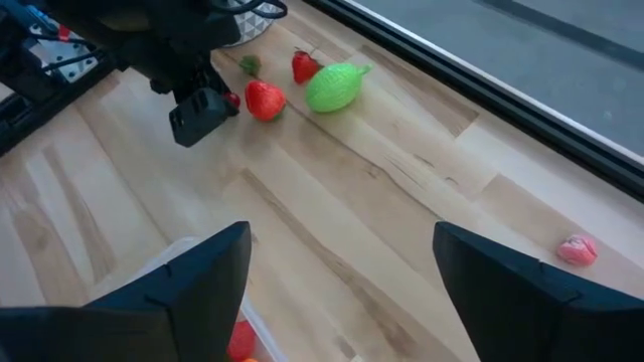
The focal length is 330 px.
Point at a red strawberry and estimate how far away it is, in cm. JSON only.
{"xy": [265, 96], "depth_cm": 37.2}
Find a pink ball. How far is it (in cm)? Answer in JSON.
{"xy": [578, 250], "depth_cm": 26.7}
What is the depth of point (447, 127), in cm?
35.4
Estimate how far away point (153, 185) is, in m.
0.40
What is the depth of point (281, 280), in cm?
32.2
